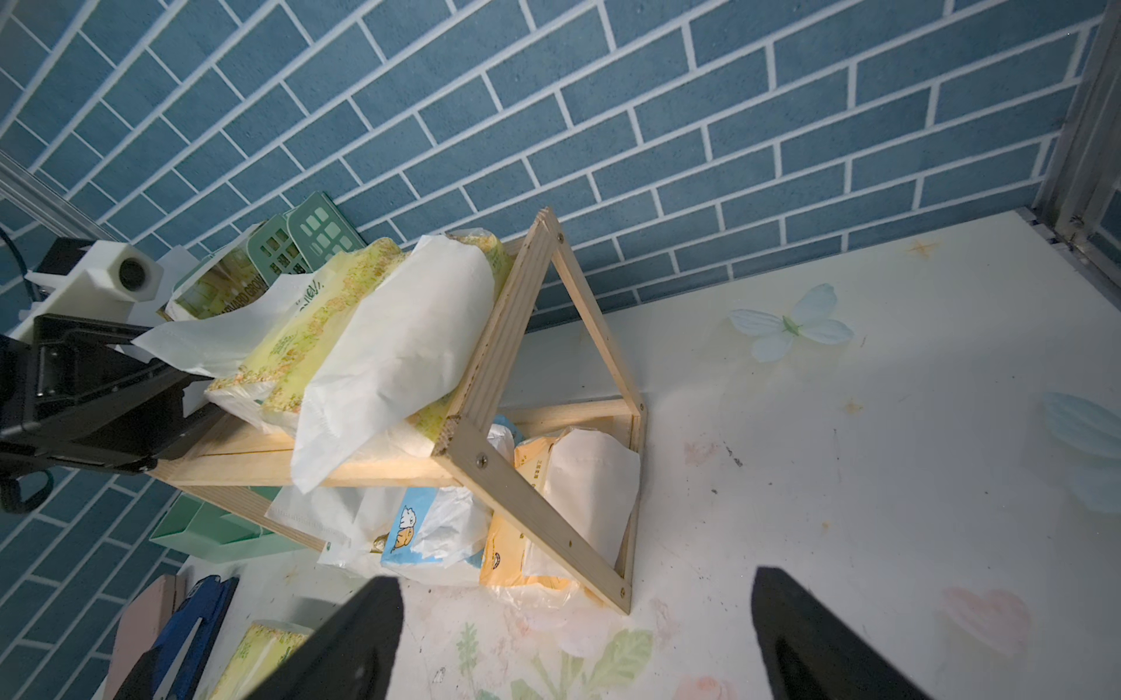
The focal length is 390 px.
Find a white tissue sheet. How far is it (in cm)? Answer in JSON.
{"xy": [394, 363], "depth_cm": 16.2}
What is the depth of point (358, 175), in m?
0.505
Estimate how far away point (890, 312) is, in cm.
37.7
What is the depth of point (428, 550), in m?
0.322
